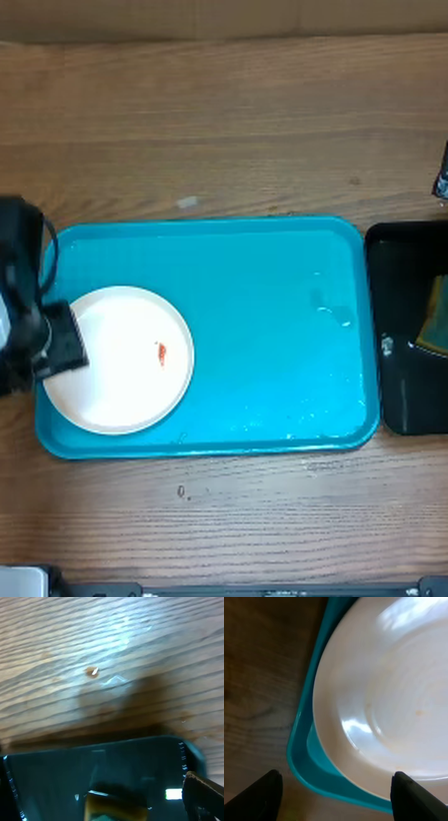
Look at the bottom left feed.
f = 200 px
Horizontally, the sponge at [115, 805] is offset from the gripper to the right.
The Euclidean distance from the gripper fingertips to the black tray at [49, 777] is 12.1 centimetres.
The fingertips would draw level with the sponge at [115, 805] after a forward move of 5.9 centimetres.
